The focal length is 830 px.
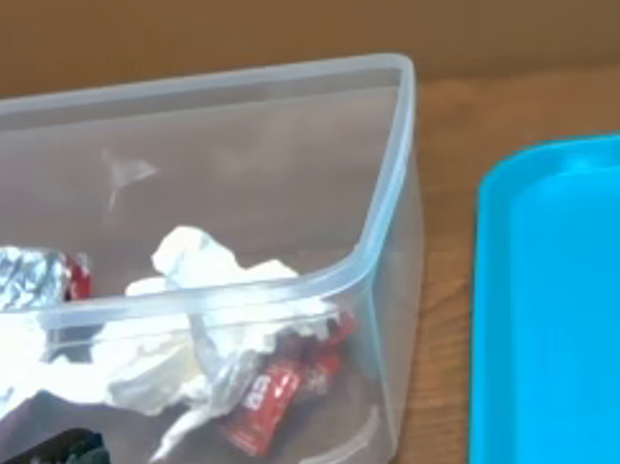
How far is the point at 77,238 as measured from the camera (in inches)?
19.12

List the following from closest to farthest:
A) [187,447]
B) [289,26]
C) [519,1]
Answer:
1. [187,447]
2. [519,1]
3. [289,26]

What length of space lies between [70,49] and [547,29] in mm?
372

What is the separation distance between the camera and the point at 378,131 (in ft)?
1.349

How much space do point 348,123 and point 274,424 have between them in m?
0.165

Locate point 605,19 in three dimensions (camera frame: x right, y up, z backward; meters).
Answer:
(0.211, 0.154, -0.564)

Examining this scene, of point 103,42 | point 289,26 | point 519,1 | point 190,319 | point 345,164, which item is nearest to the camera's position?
point 190,319

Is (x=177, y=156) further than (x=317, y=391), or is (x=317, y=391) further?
(x=177, y=156)

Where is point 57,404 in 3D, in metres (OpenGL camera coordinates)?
(-0.082, -0.058, -0.312)

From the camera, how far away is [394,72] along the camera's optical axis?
390mm

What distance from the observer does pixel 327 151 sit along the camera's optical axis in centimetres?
42.5

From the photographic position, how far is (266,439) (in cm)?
30.9

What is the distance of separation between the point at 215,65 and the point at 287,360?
1.408ft

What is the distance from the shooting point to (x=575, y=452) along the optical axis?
29.6 cm

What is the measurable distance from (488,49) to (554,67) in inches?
2.03

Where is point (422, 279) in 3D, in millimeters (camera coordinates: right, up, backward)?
(55, -23, -407)

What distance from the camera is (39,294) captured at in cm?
42.0

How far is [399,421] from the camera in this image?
1.049ft

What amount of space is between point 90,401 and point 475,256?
195mm

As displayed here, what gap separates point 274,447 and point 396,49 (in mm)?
384

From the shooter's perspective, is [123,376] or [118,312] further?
[123,376]

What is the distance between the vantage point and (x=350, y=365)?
0.285 m
